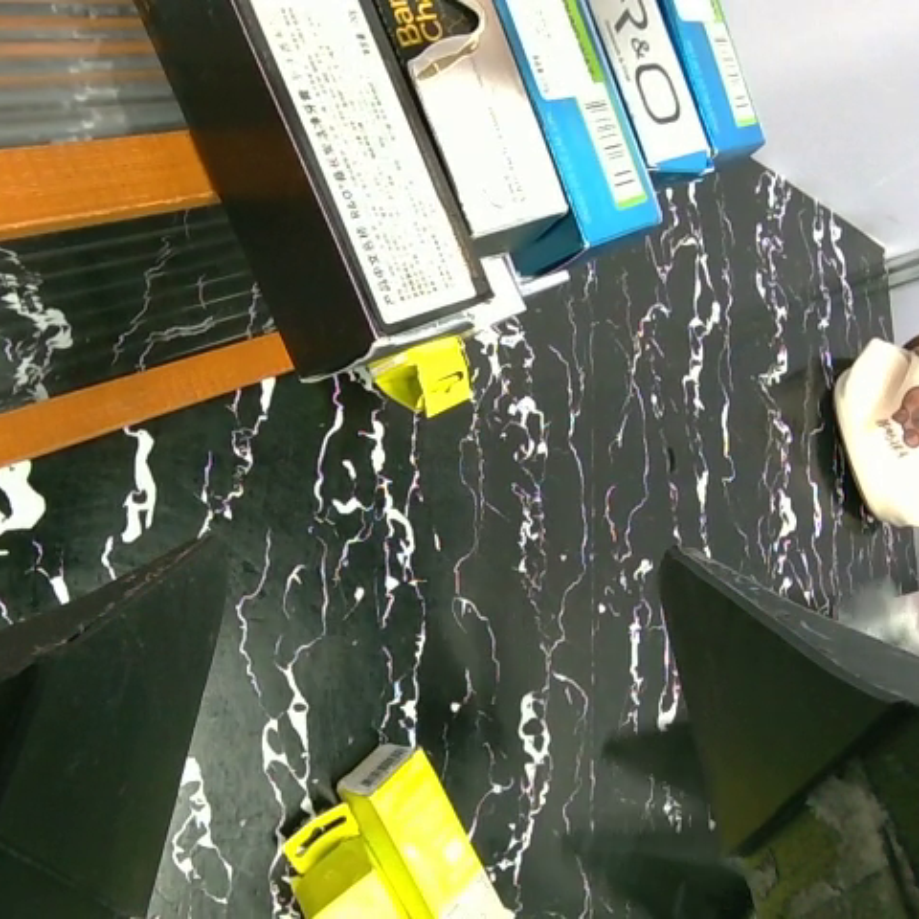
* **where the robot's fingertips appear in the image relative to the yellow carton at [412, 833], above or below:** above
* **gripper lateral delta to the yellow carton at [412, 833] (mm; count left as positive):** 20
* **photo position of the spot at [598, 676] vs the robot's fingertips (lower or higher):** lower
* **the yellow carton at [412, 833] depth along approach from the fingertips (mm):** 17
